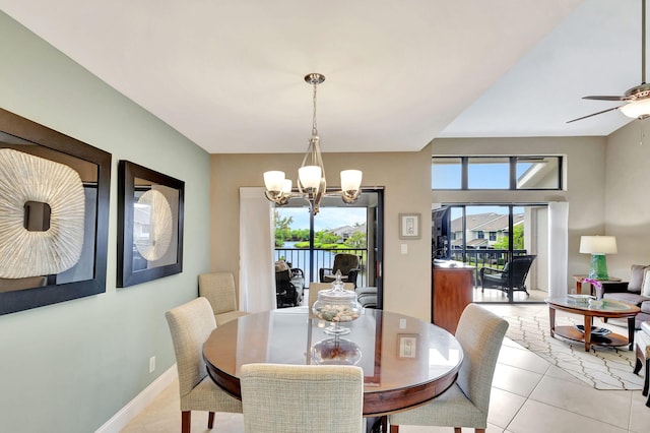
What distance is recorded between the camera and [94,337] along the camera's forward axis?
2.07 metres

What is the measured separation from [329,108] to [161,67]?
48.2 inches

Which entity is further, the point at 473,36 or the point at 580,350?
the point at 580,350

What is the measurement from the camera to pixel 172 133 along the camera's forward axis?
3.12m

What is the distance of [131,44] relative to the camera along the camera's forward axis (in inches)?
67.9

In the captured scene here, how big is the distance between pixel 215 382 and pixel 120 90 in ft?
6.69

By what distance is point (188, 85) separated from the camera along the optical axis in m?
2.23

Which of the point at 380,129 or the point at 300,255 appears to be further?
the point at 300,255

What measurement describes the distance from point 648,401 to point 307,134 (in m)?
3.67

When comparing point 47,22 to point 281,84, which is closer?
point 47,22

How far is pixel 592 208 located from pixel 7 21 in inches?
300

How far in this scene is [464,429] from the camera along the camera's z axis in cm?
230

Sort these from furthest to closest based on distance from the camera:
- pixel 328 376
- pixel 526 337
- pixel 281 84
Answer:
pixel 526 337 > pixel 281 84 > pixel 328 376

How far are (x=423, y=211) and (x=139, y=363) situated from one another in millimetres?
3291

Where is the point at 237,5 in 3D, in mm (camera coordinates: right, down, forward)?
(-382, -916, 1435)

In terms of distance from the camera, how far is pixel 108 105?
2.21 meters

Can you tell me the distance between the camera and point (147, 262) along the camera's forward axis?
104 inches

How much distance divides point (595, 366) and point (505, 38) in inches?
136

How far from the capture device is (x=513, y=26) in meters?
1.56

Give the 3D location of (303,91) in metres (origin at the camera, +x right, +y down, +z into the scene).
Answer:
(-0.15, -0.88, 2.34)

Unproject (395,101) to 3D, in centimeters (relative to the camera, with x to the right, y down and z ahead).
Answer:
(53, -87, 249)

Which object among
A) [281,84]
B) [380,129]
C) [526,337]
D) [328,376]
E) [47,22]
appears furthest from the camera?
[526,337]

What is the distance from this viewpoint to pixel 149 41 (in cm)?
170
